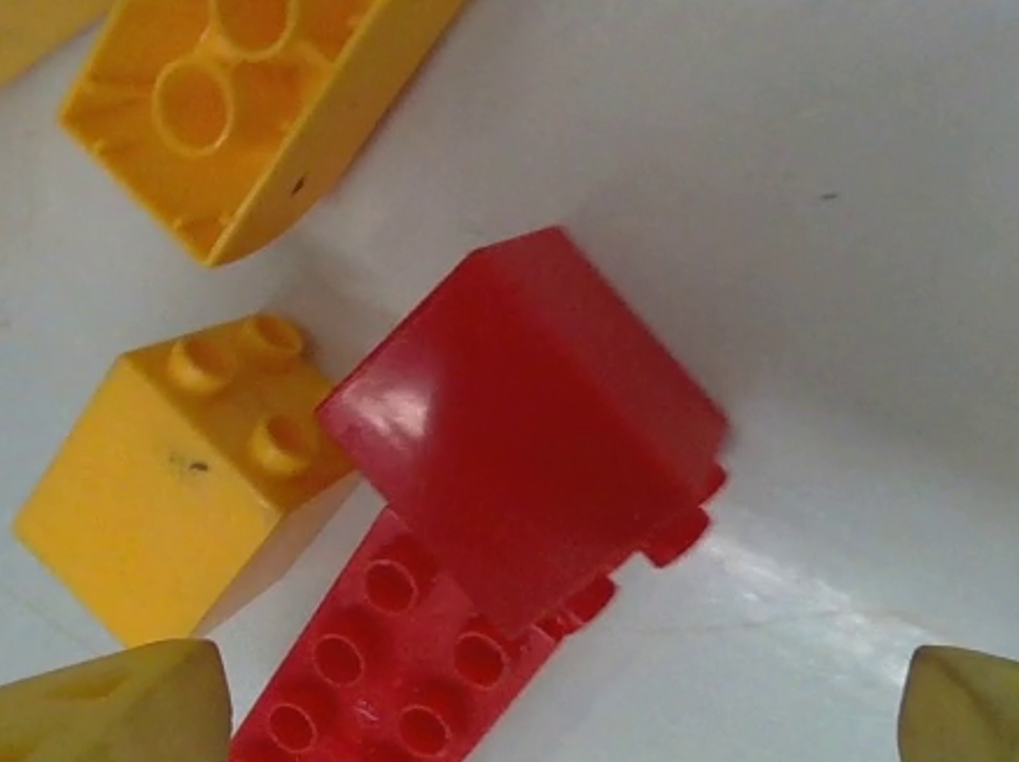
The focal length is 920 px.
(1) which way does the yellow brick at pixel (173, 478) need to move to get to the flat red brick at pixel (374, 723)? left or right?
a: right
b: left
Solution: a
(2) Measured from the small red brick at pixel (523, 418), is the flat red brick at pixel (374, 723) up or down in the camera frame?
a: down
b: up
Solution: a
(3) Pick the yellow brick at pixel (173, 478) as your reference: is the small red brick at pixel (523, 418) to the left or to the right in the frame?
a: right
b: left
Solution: a
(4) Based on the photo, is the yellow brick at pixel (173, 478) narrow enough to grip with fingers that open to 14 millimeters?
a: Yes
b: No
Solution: b
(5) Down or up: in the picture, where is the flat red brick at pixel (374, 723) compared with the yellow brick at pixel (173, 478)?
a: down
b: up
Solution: a
